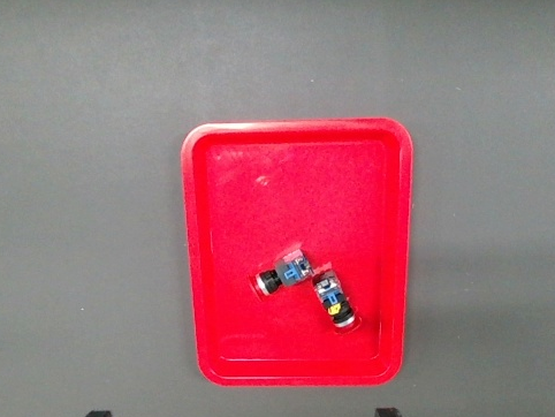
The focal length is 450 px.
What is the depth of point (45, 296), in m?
0.595
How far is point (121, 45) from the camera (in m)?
0.511
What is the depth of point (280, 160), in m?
0.536
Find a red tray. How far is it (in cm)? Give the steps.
Position in the image: (320, 187)
Edges: (297, 121), (297, 385)
Apparent size = 385 − 121 = 264 px
True size ≈ 33.0 cm
Distance = focal length × true size ÷ apparent size = 450 × 33.0 ÷ 264 = 56.2 cm
